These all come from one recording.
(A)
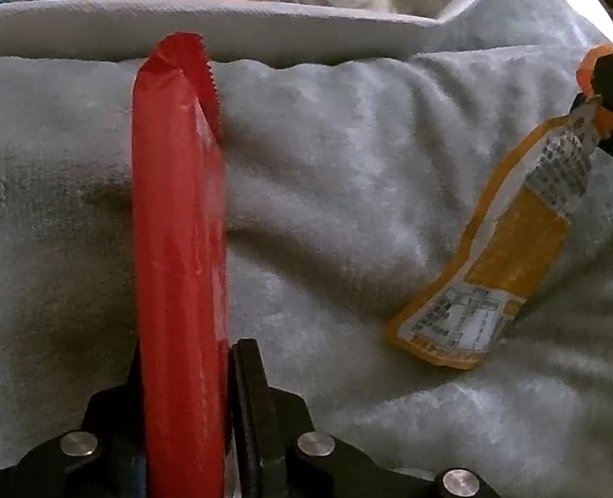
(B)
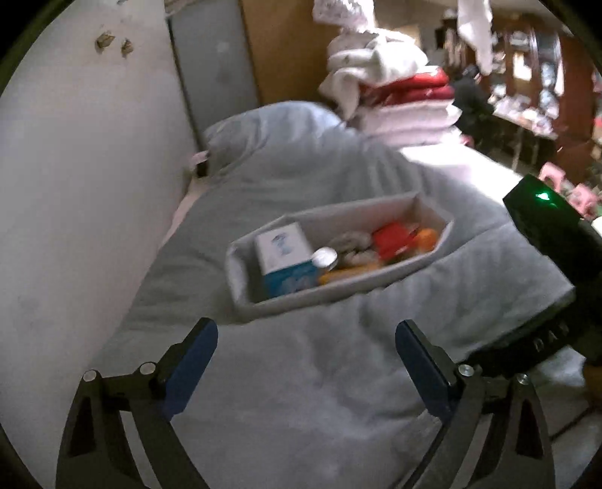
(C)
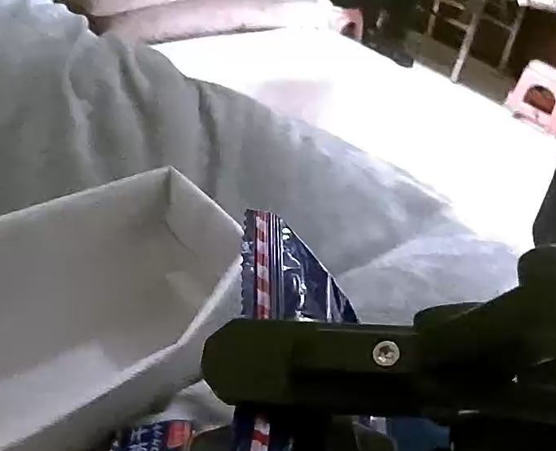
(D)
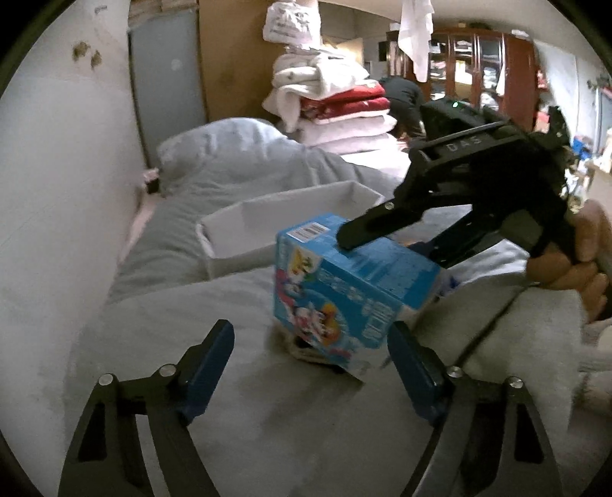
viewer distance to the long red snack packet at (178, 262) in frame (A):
0.07 m
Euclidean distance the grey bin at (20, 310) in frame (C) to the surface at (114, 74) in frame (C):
0.29 m
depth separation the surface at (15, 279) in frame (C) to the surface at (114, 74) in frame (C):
0.21 m
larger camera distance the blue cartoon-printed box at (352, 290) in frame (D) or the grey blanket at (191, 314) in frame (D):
the grey blanket
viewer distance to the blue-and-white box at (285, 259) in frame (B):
0.28 m
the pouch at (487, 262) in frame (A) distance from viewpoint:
0.16 m
